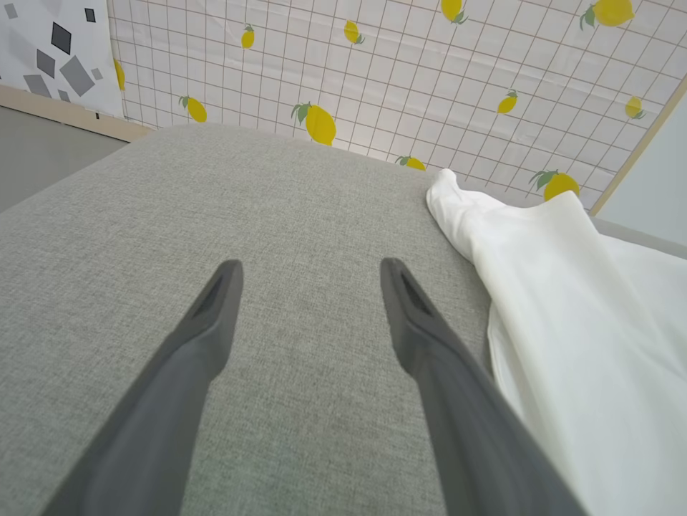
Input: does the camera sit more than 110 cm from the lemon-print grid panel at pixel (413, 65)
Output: no
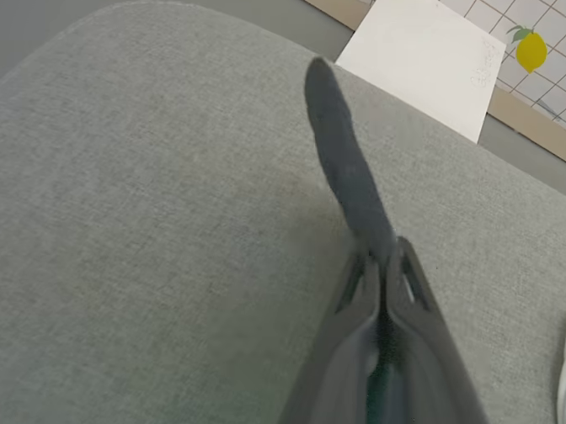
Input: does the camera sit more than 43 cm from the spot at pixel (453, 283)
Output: no
